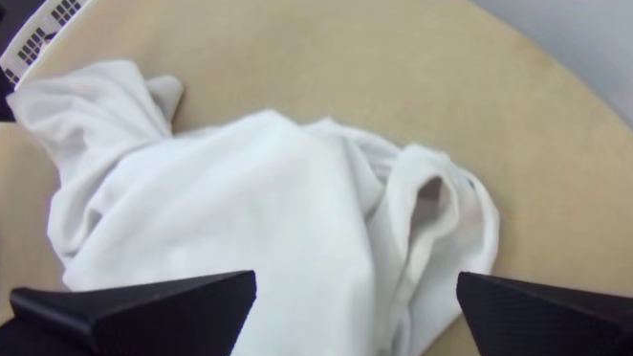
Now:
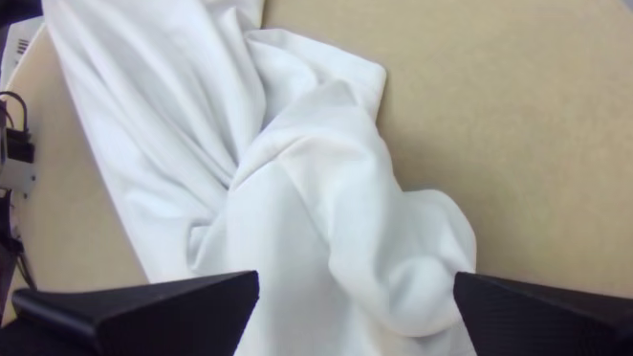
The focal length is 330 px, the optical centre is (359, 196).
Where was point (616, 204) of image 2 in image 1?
hidden
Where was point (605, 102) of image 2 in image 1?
[557, 203]
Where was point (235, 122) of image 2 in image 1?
hidden
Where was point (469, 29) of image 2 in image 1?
[402, 149]
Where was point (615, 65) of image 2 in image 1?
[566, 155]
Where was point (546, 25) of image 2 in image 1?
[487, 127]
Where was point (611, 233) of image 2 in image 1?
hidden
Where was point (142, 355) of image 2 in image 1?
on the gripper
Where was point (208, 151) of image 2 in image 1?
hidden
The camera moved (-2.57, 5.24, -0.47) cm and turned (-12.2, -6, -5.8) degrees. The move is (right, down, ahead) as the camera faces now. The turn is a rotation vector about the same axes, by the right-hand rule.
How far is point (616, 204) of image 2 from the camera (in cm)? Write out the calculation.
In image 1: hidden, so can't triangulate
Depth by eye ≈ 19.2 cm
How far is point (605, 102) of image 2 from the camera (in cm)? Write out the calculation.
In image 1: (557, 203)
Lens distortion: too large to triangulate
Depth by eye ≈ 19.9 cm
